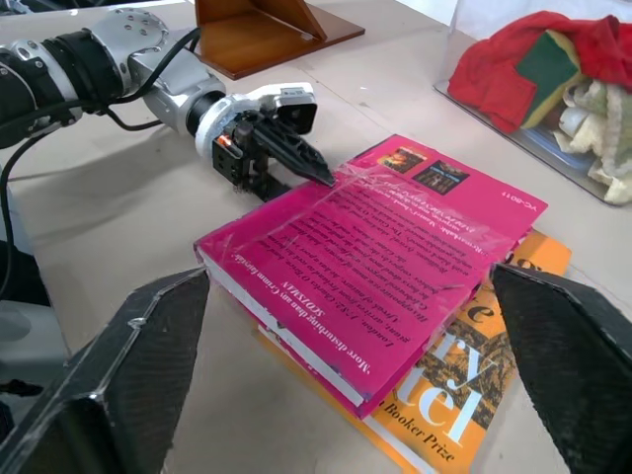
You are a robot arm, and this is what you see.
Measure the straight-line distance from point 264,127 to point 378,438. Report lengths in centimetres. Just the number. 24.1
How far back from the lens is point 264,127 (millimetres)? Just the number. 315
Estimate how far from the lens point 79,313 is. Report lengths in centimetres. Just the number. 28.5
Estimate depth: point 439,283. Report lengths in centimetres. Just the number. 26.4
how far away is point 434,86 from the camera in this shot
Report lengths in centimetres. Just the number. 56.6
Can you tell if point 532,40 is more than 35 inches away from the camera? No
